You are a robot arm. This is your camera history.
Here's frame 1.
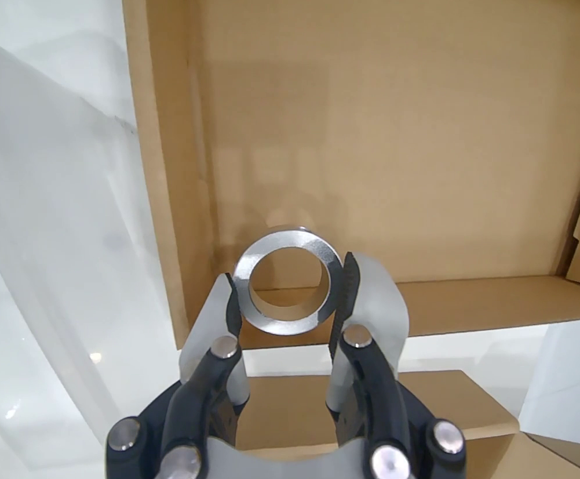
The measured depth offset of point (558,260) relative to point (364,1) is 5.4 cm.
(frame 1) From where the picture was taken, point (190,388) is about 7.1 cm away.
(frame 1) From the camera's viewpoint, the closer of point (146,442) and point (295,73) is point (146,442).
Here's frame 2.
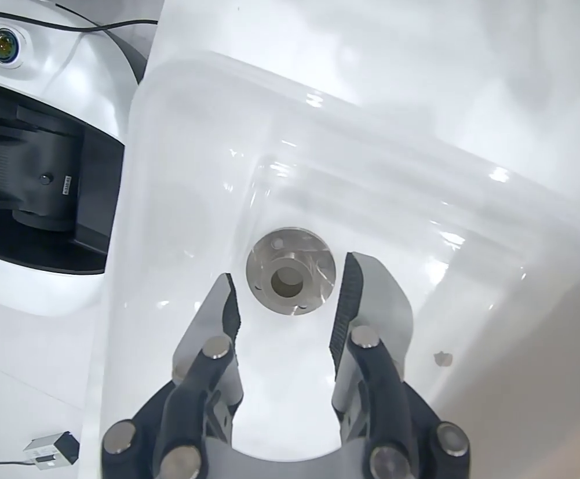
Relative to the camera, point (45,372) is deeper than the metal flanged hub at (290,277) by 90.1 cm.
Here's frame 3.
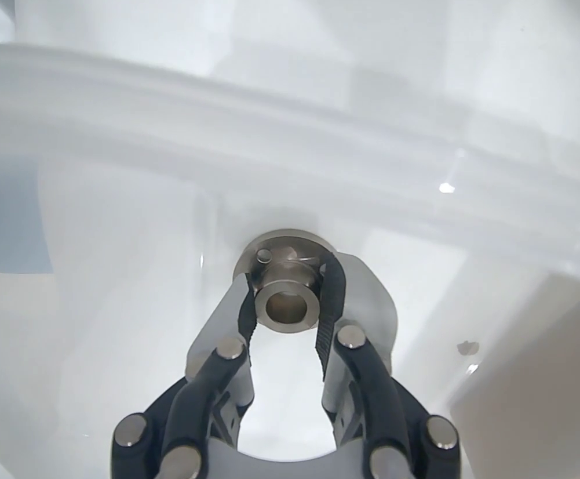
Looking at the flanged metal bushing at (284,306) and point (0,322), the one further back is point (0,322).
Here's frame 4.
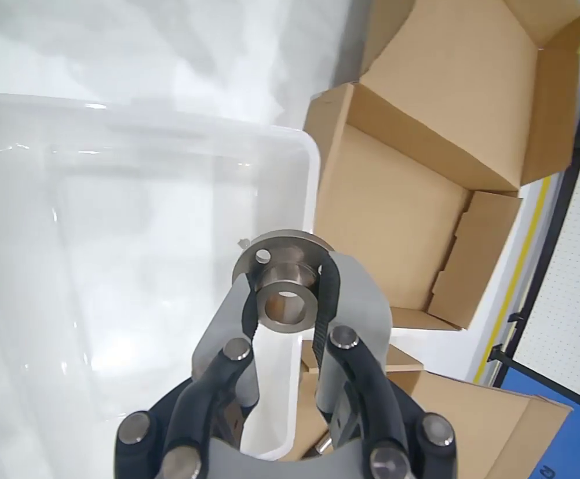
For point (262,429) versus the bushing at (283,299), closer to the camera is the bushing at (283,299).
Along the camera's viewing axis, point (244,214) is 28.7 cm out.
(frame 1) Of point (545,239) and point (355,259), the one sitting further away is point (545,239).
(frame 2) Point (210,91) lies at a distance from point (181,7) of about 4.6 cm.
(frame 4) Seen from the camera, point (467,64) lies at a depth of 29.7 cm.
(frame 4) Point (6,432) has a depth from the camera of 23.7 cm.
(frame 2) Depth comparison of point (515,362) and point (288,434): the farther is point (288,434).
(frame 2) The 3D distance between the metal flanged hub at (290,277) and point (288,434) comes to 14.6 cm.
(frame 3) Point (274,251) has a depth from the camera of 12.4 cm.
